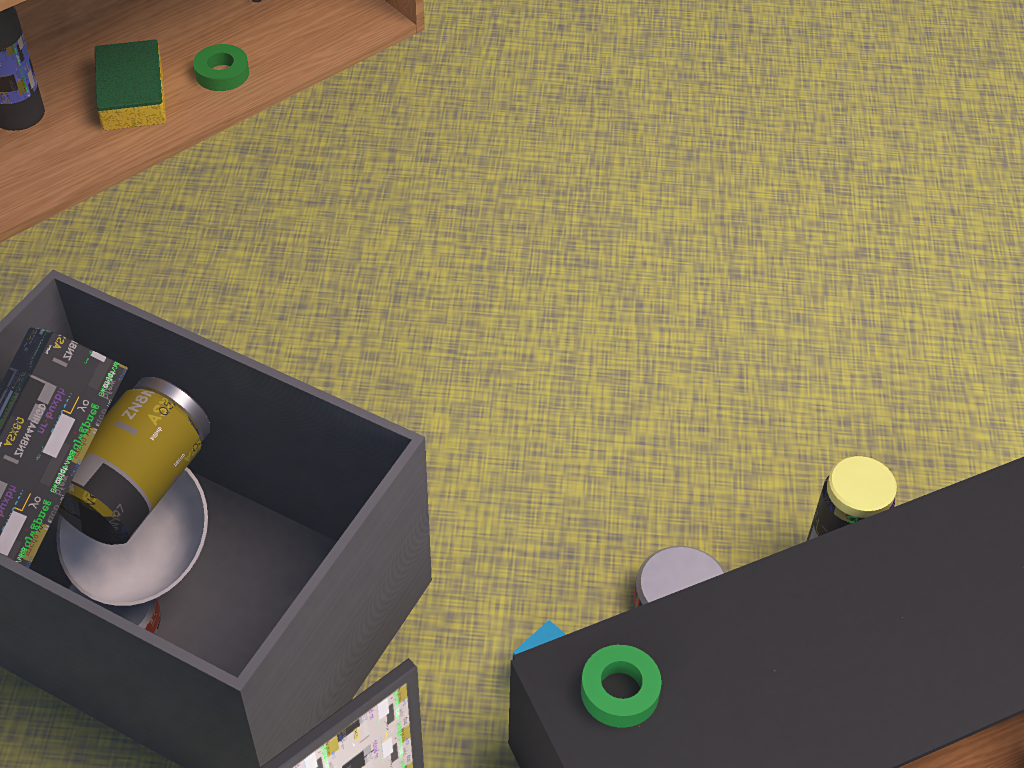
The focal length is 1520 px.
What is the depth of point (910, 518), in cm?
128.0
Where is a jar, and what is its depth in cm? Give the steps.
Pixel: (134, 460)
Endpoints: (76, 528), (184, 392)
Span in the image = √((184 − 76)² + (528 − 392)²) = 174 px
Actual span ≈ 14.5 cm
Distance from the camera = focal length × actual span ÷ span in the image = 1520 × 14.5 ÷ 174 = 126.7 cm
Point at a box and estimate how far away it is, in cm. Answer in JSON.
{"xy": [46, 431], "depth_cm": 118.4}
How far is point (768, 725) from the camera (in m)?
1.16
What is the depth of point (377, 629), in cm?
131.4
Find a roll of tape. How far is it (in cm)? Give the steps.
Pixel: (612, 705)
Endpoints: (621, 645), (621, 726)
Span in the image = 726 − 645 = 81 px
Actual span ≈ 6.3 cm
Distance from the camera = focal length × actual span ÷ span in the image = 1520 × 6.3 ÷ 81 = 118.2 cm
